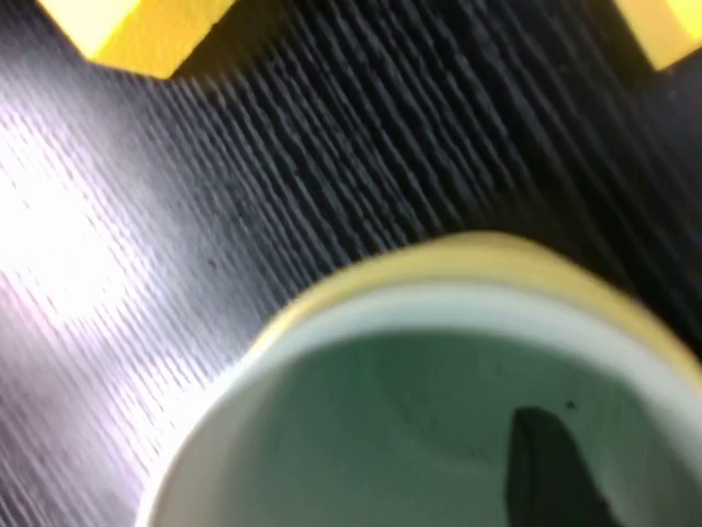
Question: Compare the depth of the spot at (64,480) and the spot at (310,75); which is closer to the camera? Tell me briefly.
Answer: The spot at (310,75) is in front.

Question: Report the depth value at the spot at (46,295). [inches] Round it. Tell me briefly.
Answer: Its depth is about 8 inches.

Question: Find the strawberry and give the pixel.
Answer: I can't answer that: there isn't a strawberry in the photo.

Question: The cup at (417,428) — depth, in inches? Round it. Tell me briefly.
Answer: 7 inches.

